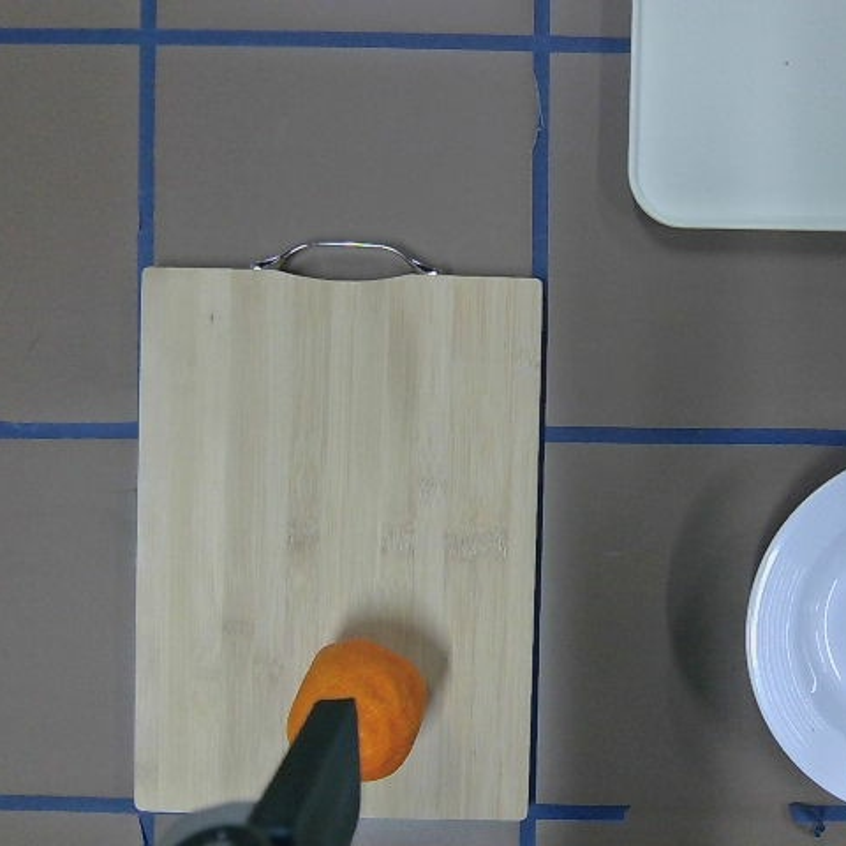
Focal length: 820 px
**Question:** Is advancing the gripper 100 millimetres too little to take its fingertips up to the orange at (x=362, y=670)? True or false?
**Answer:** true

**Question:** Which side of the frame should the orange at (x=362, y=670) be slid toward to align with the gripper?
**Answer:** right

